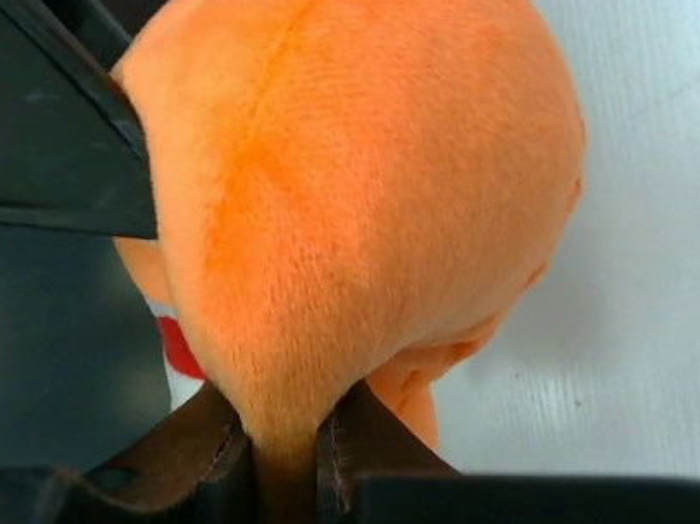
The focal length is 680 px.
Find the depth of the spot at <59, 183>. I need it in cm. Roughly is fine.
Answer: From the look of it, the spot at <59, 183> is 11 centimetres from the camera.
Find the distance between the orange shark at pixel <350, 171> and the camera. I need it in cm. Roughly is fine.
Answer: The camera sees the orange shark at pixel <350, 171> at a depth of 9 centimetres.
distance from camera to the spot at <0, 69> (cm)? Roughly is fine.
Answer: The spot at <0, 69> sits 10 centimetres from the camera.
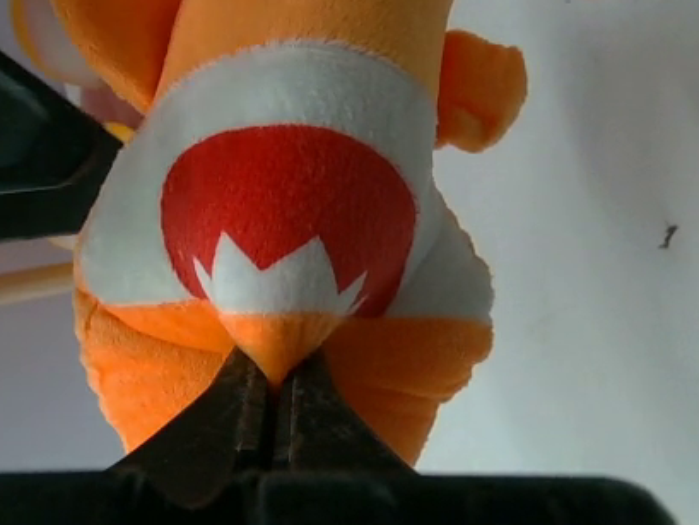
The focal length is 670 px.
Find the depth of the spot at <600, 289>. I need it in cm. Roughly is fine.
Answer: From the look of it, the spot at <600, 289> is 32 centimetres from the camera.
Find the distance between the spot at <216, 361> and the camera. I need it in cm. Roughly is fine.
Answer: The camera sees the spot at <216, 361> at a depth of 14 centimetres.
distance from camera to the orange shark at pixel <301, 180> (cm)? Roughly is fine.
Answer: The orange shark at pixel <301, 180> sits 12 centimetres from the camera.
